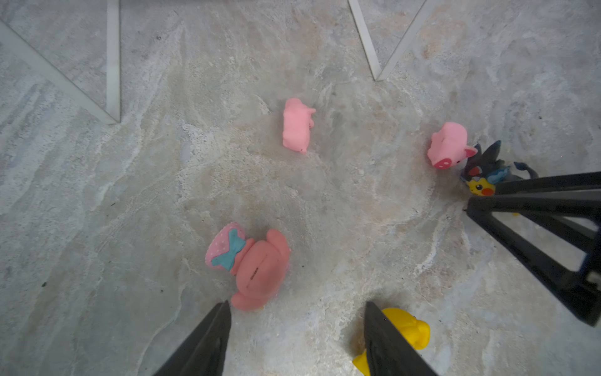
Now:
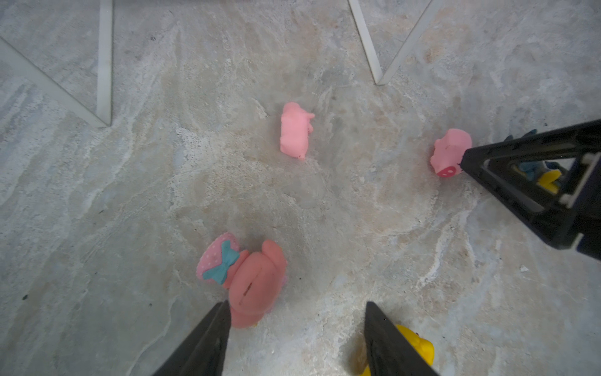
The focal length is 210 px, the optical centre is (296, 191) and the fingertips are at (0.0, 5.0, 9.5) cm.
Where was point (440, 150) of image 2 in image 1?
[436, 143]
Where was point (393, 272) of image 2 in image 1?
[392, 259]
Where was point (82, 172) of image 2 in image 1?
[94, 167]
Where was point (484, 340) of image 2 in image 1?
[479, 323]
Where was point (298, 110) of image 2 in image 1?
[300, 105]
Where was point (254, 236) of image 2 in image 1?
[259, 227]
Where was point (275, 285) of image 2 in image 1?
[279, 272]
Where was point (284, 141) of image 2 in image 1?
[286, 136]
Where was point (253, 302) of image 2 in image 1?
[258, 287]
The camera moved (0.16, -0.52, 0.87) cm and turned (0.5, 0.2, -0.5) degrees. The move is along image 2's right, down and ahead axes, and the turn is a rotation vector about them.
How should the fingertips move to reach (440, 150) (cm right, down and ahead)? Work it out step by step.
Same point in image 1: (436, 143)
Lens distortion: small
Corrected for the turn = (436, 143) rotated by (-0.5, -0.2, 0.5) degrees = (435, 146)
Disparity in x = 435 - 440 = -5 px, too small to triangulate
Depth by eye ≈ 20.6 cm
Right of the camera ≈ 14.2 cm
Down from the camera ≈ -3.7 cm
From the fingertips = (right, down, depth) - fingertips = (14.2, -3.7, 20.6) - (0.0, 5.0, 9.5) = (14.2, -8.7, 11.1) cm
Between the fingers? no
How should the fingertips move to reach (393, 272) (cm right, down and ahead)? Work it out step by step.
Same point in image 1: (392, 259)
Lens distortion: small, but non-square pixels can throw off triangulation
Depth by eye ≈ 18.9 cm
Right of the camera ≈ 8.8 cm
Down from the camera ≈ 6.8 cm
From the fingertips = (right, down, depth) - fingertips = (8.8, 6.8, 18.9) - (0.0, 5.0, 9.5) = (8.8, 1.8, 9.4) cm
Between the fingers? no
